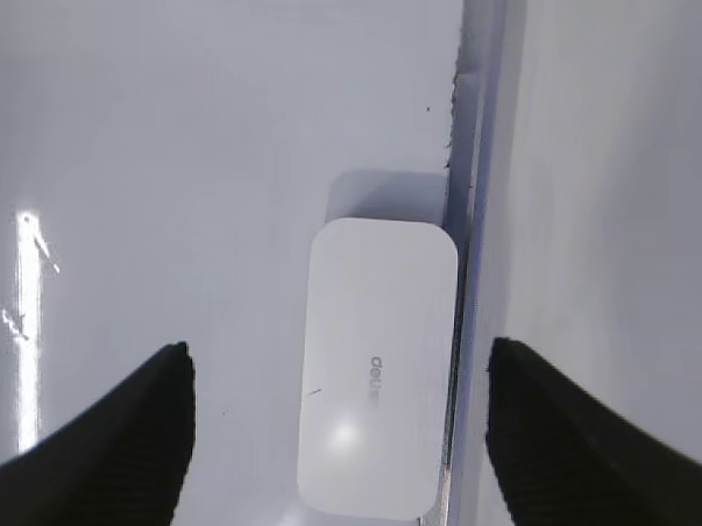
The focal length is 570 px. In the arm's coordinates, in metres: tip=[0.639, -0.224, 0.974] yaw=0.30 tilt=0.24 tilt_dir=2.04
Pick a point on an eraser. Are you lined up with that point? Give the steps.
Eraser: at (376, 362)
Going straight down, the gripper lands at: (344, 267)
Gap right in the picture ≈ 0.013 m
Gap up in the picture ≈ -0.040 m
Picture right, in the arm's axes = (cos(yaw), sin(yaw)) = (cos(0.30), sin(0.30)) = (0.955, 0.296)
Picture up, in the arm's axes = (-sin(yaw), cos(yaw)) = (-0.296, 0.955)
Move = gap right × picture right + gap up × picture up = 0.013 × (0.955, 0.296) + (-0.040) × (-0.296, 0.955) = (0.024, -0.034) m
Goal = tip + move = (0.639, -0.224) + (0.024, -0.034) = (0.663, -0.258) m
Length of the move = √(0.024² + (-0.034)²) = 0.042 m
Lined up (within 0.02 m)? 0.042 ≥ 0.02, so no
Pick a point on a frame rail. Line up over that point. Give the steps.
Frame rail: at (475, 233)
Going straight down, the gripper lands at: (344, 267)
Gap right in the picture ≈ 0.057 m
Gap up in the picture ≈ 0.009 m
Picture right, in the arm's axes = (cos(yaw), sin(yaw)) = (cos(0.30), sin(0.30)) = (0.955, 0.296)
Picture up, in the arm's axes = (-sin(yaw), cos(yaw)) = (-0.296, 0.955)
Move = gap right × picture right + gap up × picture up = 0.057 × (0.955, 0.296) + 0.009 × (-0.296, 0.955) = (0.052, 0.025) m
Goal = tip + move = (0.639, -0.224) + (0.052, 0.025) = (0.691, -0.199) m
Length of the move = √(0.052² + 0.025²) = 0.058 m
Lined up to begin with (within 0.02 m)? 0.058 ≥ 0.02, so no
